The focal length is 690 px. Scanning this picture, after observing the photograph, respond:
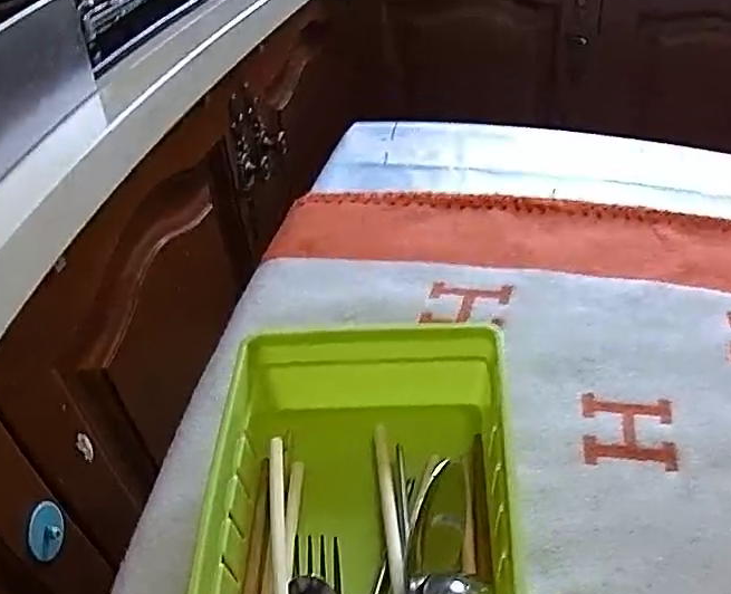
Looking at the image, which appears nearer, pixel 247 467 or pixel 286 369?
pixel 247 467

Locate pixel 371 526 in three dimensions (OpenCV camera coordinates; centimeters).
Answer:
(0.1, 9.7, 28.0)

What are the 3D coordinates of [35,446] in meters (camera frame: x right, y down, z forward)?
(-0.206, 0.078, 0.381)

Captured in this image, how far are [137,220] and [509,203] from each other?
27.2 centimetres

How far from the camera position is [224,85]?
2.011 feet

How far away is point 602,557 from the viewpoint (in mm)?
256

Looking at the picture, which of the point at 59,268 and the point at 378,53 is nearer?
the point at 59,268

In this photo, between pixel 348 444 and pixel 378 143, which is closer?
pixel 348 444

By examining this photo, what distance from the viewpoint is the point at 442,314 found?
1.256ft

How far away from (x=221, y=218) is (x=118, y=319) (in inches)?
7.50

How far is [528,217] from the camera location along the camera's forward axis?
0.452 m

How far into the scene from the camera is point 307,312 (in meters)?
0.397

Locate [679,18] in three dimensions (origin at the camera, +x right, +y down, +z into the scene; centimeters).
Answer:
(42.0, -43.0, 86.8)

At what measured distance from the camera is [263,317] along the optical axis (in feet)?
1.311

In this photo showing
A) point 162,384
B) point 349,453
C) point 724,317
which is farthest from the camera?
point 162,384

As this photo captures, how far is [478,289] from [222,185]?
13.39 inches

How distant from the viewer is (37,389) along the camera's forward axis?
0.387 m

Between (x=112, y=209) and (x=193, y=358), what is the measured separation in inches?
7.33

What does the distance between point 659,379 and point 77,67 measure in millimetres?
444

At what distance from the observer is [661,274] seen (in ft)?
1.302

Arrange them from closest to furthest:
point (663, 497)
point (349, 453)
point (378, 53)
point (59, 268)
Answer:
point (663, 497)
point (349, 453)
point (59, 268)
point (378, 53)

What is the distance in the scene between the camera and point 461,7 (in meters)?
0.942

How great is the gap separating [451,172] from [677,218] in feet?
0.558
